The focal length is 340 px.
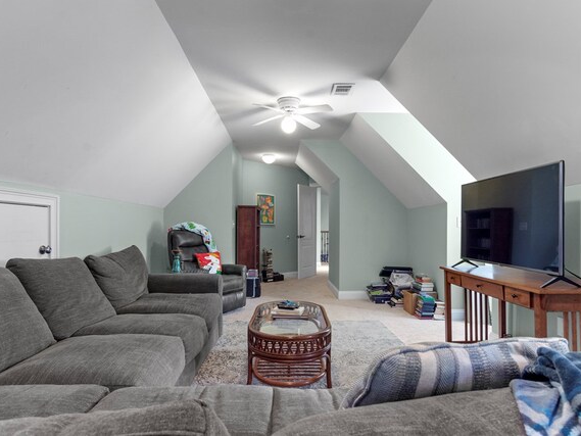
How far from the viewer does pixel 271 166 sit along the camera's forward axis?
7464 millimetres

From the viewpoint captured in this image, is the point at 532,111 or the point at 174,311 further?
the point at 174,311

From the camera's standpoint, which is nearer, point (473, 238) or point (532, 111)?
point (532, 111)

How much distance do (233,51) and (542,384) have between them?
2.79 m

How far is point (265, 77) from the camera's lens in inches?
124

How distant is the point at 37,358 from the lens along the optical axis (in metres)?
1.51

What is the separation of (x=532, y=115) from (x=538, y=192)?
0.47 m

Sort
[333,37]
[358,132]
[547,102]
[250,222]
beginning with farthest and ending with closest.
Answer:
1. [250,222]
2. [358,132]
3. [333,37]
4. [547,102]

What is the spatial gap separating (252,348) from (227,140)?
3.76 m

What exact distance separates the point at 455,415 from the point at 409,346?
6.4 inches

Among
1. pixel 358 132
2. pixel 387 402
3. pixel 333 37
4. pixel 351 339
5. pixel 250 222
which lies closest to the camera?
pixel 387 402

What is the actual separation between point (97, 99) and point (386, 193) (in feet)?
13.7

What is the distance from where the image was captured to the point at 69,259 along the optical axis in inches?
86.5

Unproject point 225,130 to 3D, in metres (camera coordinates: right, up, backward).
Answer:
(-0.92, 1.24, -4.79)

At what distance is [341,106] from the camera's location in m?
3.91

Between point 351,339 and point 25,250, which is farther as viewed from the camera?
point 351,339

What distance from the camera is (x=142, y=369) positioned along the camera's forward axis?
1484mm

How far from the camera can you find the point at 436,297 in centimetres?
435

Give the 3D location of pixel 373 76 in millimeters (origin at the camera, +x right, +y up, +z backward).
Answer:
(755, 1302, -3156)

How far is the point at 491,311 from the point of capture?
3254 mm

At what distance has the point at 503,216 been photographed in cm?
250

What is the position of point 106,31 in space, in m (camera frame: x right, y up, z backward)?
(-1.05, 1.07, -1.92)

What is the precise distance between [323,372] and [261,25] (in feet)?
7.76
